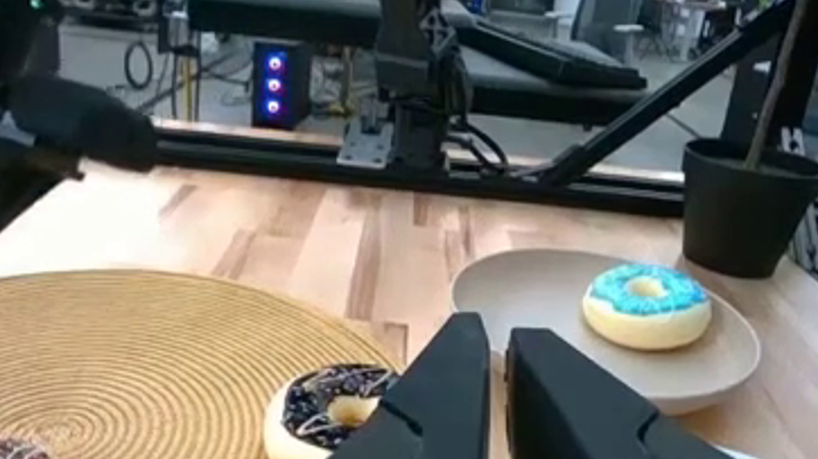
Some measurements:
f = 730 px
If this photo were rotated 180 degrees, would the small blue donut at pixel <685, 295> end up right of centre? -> no
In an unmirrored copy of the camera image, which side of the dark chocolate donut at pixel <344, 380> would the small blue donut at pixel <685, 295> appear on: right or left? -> right
